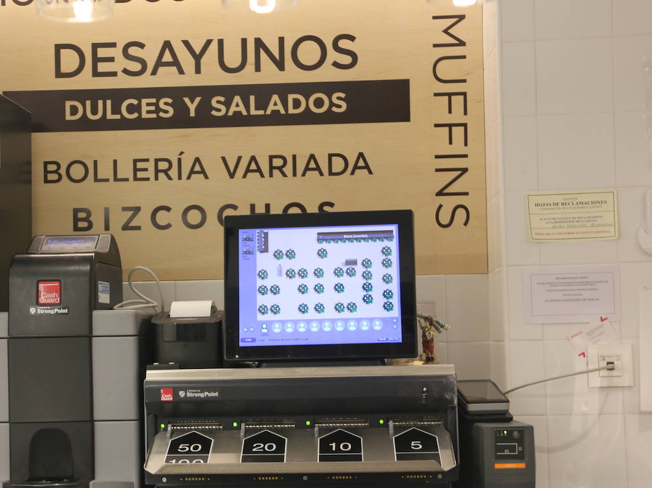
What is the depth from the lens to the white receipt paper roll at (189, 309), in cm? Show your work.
Edges: (169, 309), (215, 308)
Real span across the line of sight ≈ 13.6 cm
Span in pixels = sqrt((215 - 169)^2 + (309 - 308)^2) = 46 px
Focal length ≈ 730 px
Distance from the camera = focal length * real span / span in pixels = 730 * 13.6 / 46 = 215.8 cm
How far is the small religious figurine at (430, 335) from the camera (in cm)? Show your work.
Edges: (429, 314), (434, 363)
Real span across the line of sight ≈ 15.7 cm
Span in pixels = sqrt((434 - 429)^2 + (363 - 314)^2) = 49 px
Distance from the camera = focal length * real span / span in pixels = 730 * 15.7 / 49 = 233.9 cm
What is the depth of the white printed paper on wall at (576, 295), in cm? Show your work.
Edges: (525, 296), (618, 294)
Real span across the line of sight ≈ 30.2 cm
Span in pixels = sqrt((618 - 525)^2 + (296 - 294)^2) = 93 px
Distance from the camera = focal length * real span / span in pixels = 730 * 30.2 / 93 = 237.1 cm
